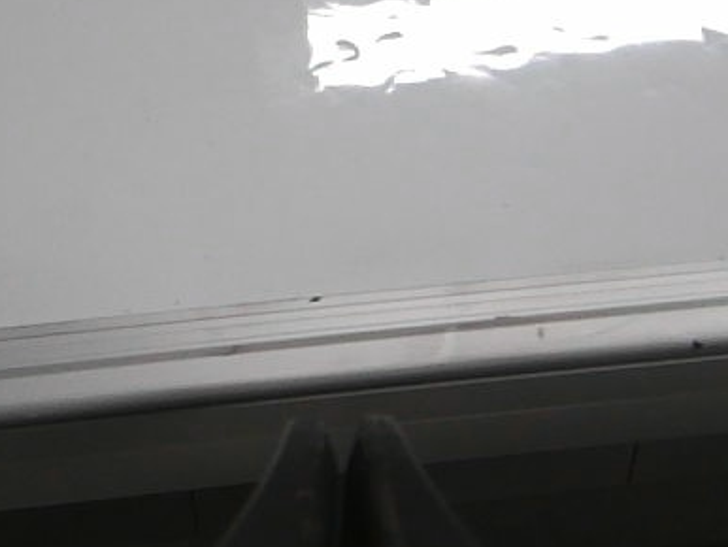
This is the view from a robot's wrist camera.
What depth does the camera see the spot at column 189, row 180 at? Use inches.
8.0 in
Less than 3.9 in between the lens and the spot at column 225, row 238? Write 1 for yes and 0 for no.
0
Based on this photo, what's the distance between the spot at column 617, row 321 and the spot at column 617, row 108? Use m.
0.054 m
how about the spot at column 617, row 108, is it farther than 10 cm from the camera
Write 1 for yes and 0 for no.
1
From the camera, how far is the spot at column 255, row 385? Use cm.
18.9 cm
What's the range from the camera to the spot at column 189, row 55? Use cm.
21.1 cm
